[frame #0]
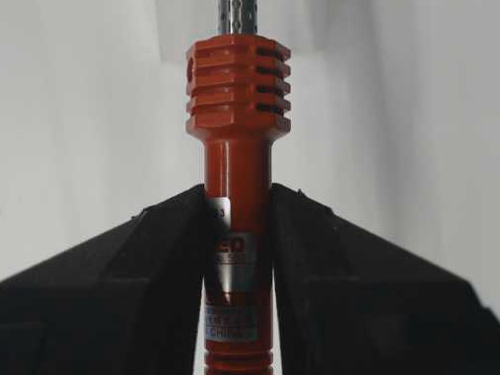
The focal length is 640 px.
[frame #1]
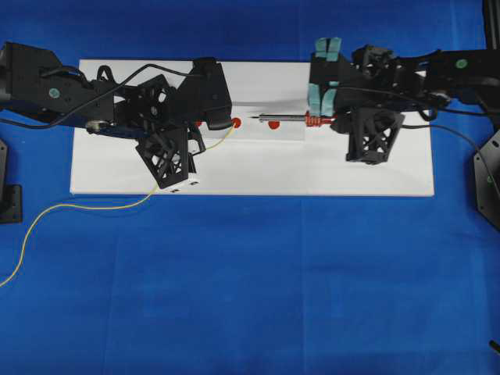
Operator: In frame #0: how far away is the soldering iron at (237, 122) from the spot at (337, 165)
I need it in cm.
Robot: Around 10.2 cm.
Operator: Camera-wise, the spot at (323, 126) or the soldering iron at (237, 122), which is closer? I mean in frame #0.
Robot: It looks like the soldering iron at (237, 122) is nearer.
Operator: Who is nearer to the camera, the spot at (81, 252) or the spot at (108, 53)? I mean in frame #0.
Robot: It looks like the spot at (81, 252) is nearer.
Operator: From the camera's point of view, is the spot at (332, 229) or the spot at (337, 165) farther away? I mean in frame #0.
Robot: I'd go with the spot at (337, 165).
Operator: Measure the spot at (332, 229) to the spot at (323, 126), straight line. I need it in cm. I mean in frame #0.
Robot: approx 12.7 cm
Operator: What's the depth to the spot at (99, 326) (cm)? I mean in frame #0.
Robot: Looks like 7.3 cm.
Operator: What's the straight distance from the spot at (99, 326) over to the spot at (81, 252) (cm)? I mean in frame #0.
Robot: Close to 2.7 cm.
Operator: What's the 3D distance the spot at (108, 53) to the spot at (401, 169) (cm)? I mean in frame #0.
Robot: Approximately 11.4 cm.
